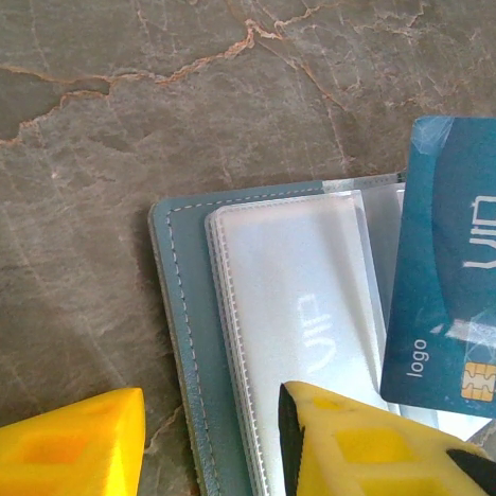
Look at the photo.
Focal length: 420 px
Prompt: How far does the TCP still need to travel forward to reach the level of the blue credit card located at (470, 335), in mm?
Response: The blue credit card located at (470, 335) is 26 mm ahead.

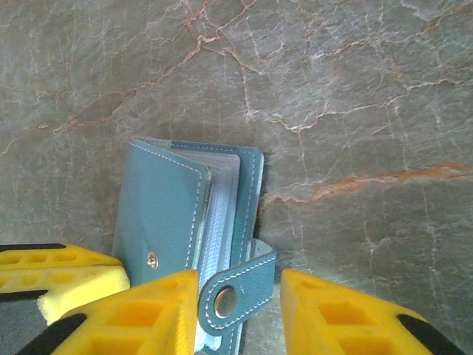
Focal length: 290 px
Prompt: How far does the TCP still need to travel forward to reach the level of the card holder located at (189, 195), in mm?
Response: The card holder located at (189, 195) is 34 mm ahead.

